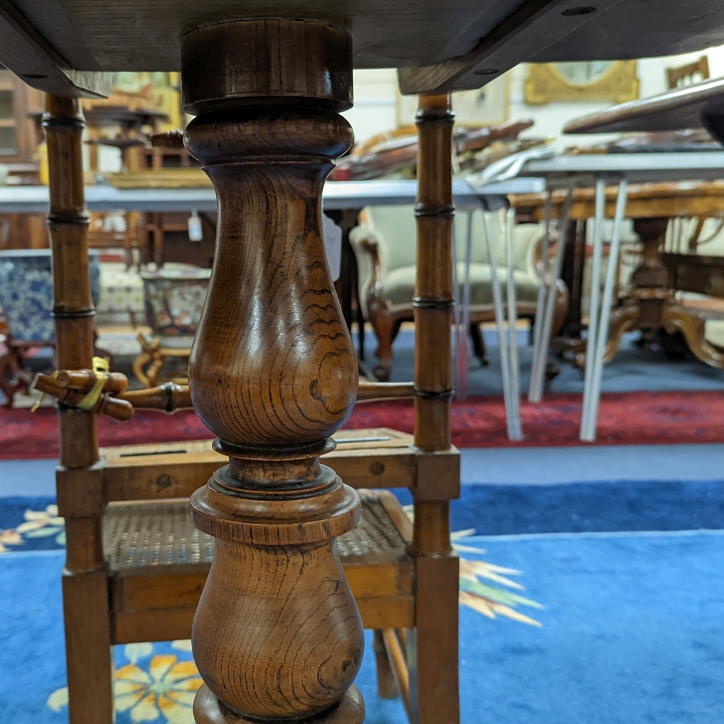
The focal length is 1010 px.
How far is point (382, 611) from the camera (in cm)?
101.8
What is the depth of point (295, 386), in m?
0.779
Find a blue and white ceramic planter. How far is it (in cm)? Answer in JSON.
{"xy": [32, 291], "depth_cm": 260.8}
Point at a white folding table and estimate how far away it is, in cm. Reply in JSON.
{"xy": [127, 200], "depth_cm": 225.4}
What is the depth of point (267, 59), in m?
0.770
